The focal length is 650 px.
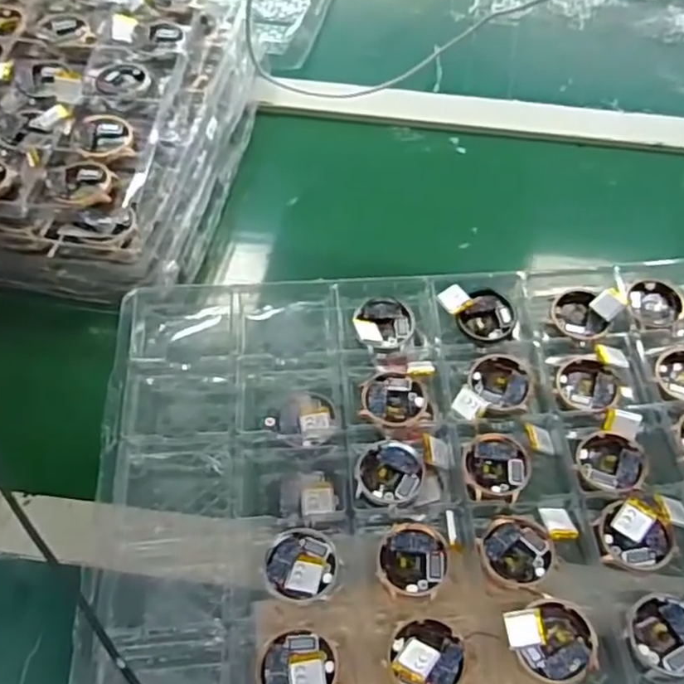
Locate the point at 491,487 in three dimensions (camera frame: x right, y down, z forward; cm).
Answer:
(9.6, 9.4, 40.4)

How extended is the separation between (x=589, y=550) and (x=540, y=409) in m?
0.103

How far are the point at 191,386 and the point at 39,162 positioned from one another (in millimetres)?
196

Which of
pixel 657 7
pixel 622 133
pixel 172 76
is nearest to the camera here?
pixel 172 76

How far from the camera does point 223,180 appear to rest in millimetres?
571

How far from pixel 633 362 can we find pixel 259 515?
0.282m

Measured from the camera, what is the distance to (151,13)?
1.963 feet

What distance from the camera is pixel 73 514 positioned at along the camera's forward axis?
0.417m

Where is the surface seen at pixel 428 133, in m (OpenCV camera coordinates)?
(0.082, -0.193, 0.625)

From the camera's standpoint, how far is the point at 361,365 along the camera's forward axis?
0.479 meters

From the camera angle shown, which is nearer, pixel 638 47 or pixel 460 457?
pixel 460 457

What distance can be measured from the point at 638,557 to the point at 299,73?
1.777 ft

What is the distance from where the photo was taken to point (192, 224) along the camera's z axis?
1.751ft

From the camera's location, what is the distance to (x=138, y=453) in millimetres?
423

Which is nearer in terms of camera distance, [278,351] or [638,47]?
[278,351]

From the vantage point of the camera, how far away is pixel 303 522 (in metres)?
0.404

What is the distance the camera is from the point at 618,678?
1.089 feet

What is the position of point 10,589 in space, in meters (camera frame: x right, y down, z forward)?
(-0.203, 0.153, 0.396)

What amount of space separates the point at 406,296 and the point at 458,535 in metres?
0.191

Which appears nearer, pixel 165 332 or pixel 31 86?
pixel 165 332

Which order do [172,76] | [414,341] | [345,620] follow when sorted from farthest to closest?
[172,76], [414,341], [345,620]

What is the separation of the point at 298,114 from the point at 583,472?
0.426 meters

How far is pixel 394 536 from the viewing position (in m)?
0.383
